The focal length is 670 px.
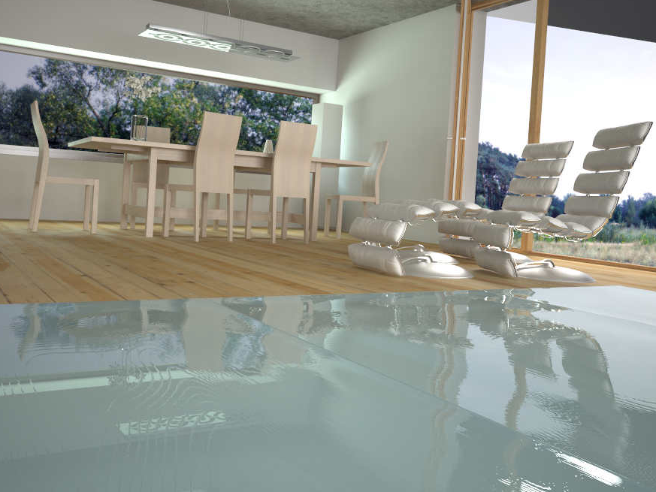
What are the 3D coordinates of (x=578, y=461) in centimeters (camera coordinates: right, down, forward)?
(41, 35, 111)

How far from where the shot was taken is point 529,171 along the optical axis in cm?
547

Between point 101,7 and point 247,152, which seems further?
point 101,7

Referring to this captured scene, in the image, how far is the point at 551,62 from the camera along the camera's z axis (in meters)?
5.82

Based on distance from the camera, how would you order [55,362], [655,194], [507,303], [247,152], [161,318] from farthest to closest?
1. [247,152]
2. [655,194]
3. [507,303]
4. [161,318]
5. [55,362]

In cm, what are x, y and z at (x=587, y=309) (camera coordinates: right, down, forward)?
(111, 27, 286)

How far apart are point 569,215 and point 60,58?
560 cm

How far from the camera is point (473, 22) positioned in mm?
6775

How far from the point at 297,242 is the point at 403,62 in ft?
9.23

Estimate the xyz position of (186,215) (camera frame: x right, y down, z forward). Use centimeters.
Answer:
(-127, -27, 596)

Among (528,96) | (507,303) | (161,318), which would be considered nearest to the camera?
(161,318)

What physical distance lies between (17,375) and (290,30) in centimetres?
732

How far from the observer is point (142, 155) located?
555 cm

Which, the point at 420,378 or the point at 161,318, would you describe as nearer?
the point at 420,378

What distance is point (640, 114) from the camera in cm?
511

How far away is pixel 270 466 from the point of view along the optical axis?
1014mm

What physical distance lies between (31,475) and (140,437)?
19 cm

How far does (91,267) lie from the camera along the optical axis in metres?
3.21

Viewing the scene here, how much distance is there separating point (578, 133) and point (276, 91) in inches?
165

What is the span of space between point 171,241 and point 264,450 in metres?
4.15

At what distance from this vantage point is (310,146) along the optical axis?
18.5ft

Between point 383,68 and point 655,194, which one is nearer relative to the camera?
point 655,194

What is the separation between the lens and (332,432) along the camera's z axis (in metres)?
1.18
